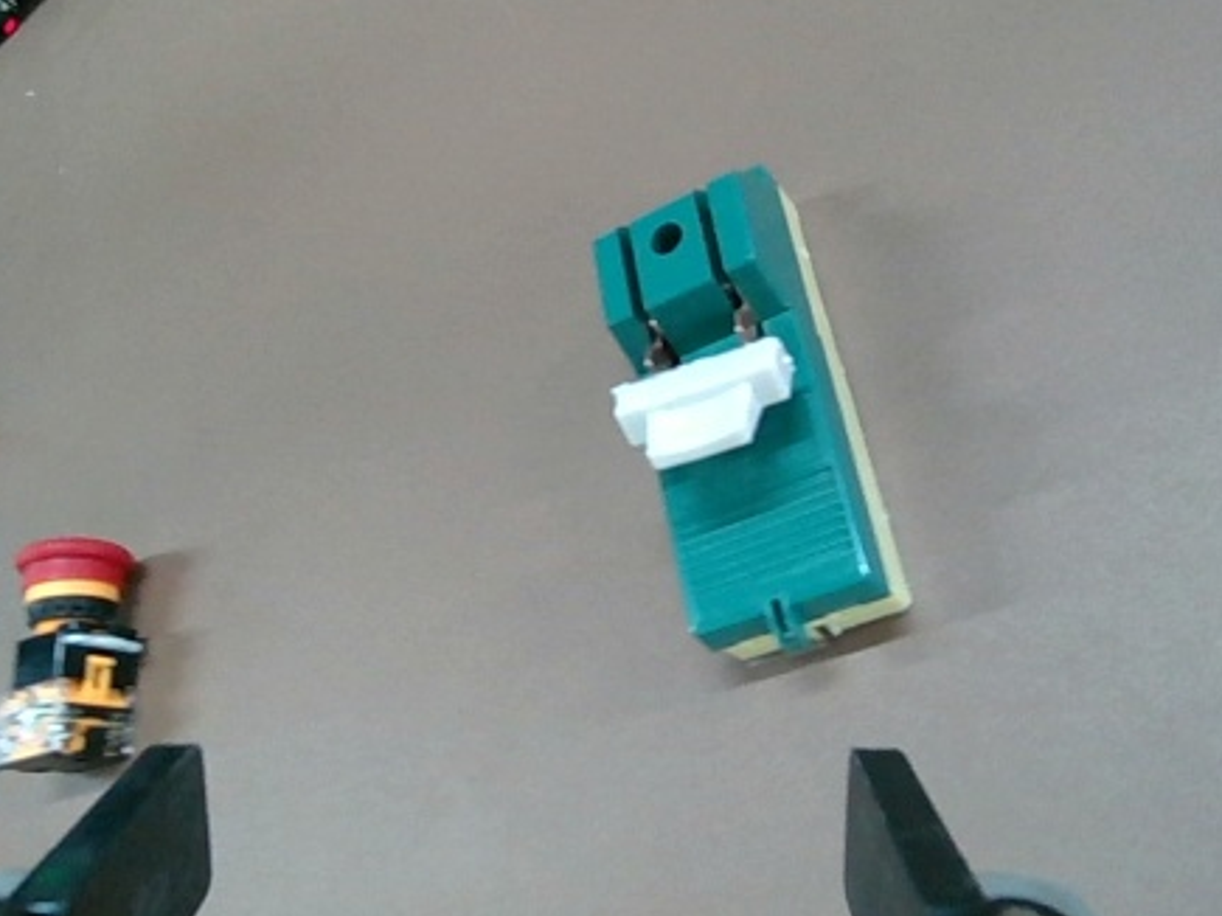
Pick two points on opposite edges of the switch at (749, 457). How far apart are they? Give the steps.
True size: about 10.9 cm
Edges: (670, 200), (808, 648)
Apparent size = sqrt((808 - 670)^2 + (648 - 200)^2) = 469 px
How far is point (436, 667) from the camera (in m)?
0.307
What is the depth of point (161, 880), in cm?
13.5
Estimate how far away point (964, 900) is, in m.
0.116
